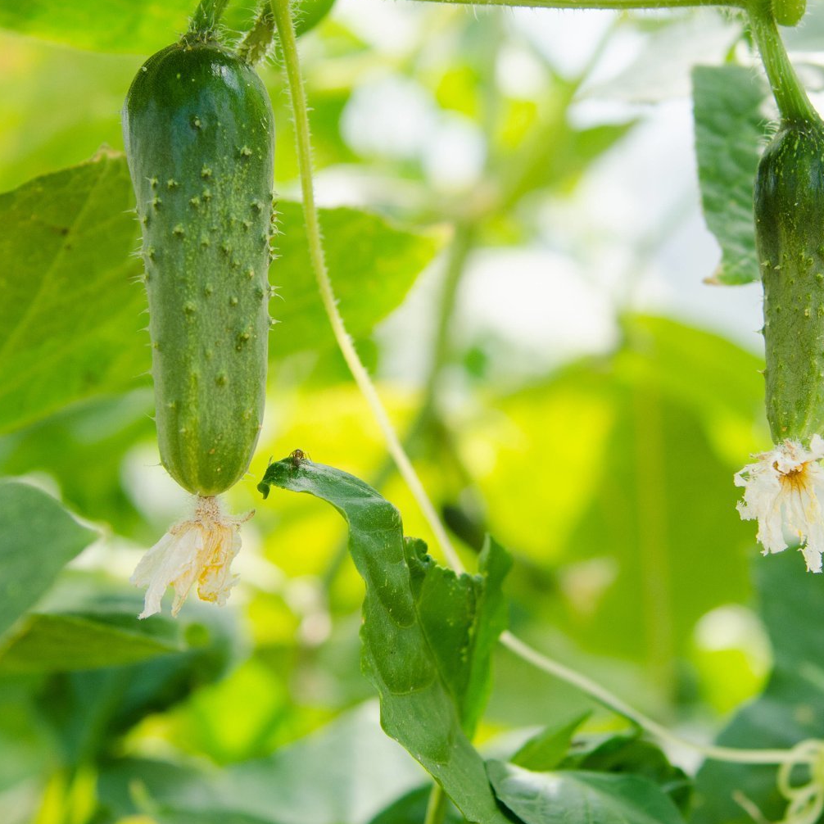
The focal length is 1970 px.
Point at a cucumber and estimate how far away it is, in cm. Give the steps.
Location: (203, 254)
Edge pixels: (197, 43), (213, 493)
Size in the image = √((213 - 197)² + (493 - 43)²) = 450 px
True size ≈ 7.6 cm
Distance = focal length × true size / size in the image = 1970 × 7.6 / 450 = 33.3 cm
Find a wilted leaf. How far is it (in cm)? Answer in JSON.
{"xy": [409, 635], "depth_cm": 36.3}
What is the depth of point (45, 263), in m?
0.427
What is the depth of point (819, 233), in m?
0.344
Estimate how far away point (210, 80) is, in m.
0.337
